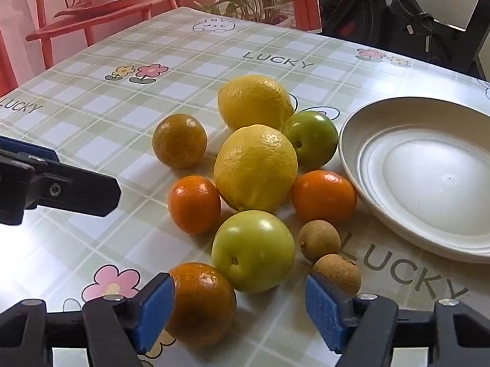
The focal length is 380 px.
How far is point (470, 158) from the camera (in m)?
0.286
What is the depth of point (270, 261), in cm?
18.9
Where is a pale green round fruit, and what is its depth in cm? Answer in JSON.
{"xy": [252, 251], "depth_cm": 18.9}
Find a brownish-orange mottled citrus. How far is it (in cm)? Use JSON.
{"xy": [179, 140], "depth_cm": 27.3}
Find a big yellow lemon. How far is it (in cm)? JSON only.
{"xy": [255, 174], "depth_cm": 22.6}
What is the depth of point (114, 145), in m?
0.328
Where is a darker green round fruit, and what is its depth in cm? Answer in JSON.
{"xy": [312, 138], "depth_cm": 26.5}
